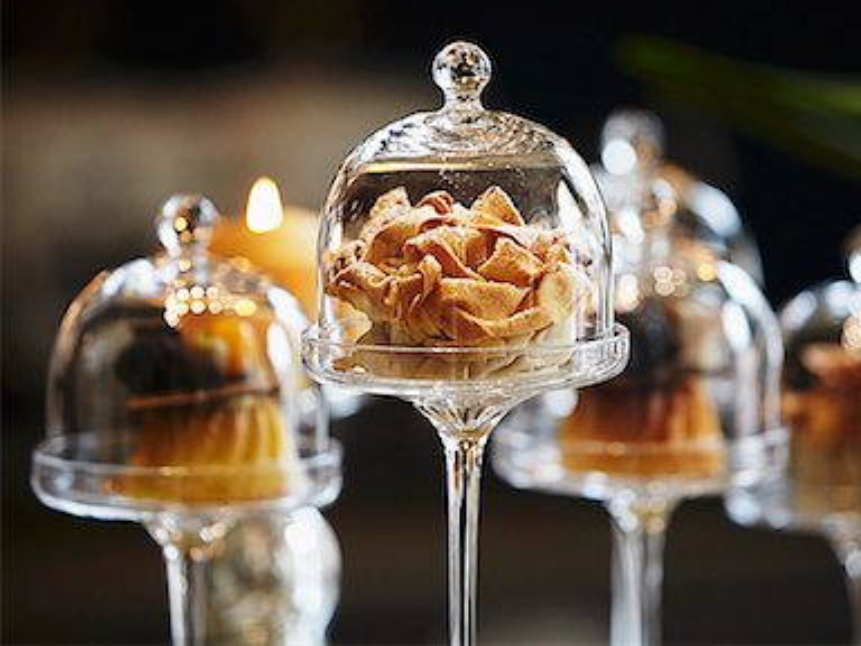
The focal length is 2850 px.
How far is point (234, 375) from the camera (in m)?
1.042
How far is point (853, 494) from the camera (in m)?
1.222
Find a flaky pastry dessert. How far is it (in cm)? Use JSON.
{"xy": [451, 285], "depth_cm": 89.7}
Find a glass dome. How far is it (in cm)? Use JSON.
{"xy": [463, 250], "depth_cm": 90.7}
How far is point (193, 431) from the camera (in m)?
1.029
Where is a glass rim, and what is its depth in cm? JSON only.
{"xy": [465, 351], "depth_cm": 89.8}
